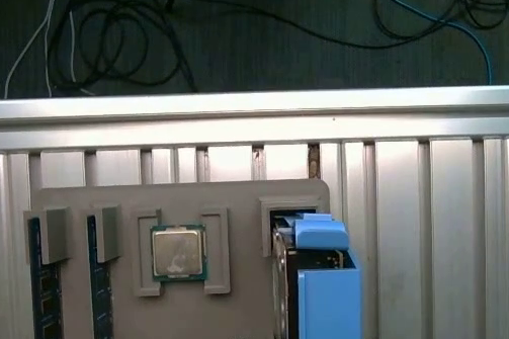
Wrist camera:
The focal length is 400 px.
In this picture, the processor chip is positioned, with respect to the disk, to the left.
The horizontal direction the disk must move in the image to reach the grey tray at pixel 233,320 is left.
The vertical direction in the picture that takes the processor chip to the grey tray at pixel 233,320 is down.
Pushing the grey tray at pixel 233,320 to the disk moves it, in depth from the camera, closer
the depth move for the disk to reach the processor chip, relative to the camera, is farther
